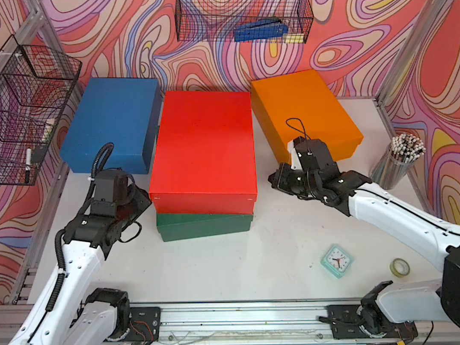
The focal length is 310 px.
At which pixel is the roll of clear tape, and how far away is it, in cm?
(399, 268), 83.1 cm
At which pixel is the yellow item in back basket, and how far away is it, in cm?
(290, 38), 85.9 cm
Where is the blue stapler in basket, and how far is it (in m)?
(268, 28), 0.878 m
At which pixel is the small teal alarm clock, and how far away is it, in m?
(335, 260), 0.825 m
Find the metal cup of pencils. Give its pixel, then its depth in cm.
(405, 149), 85.5 cm
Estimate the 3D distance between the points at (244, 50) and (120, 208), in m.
0.704
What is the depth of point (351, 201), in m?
0.580
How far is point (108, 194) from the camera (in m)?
0.601
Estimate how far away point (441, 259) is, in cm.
45.0
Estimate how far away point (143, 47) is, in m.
1.095
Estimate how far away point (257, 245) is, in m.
0.889
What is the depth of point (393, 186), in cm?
97.9
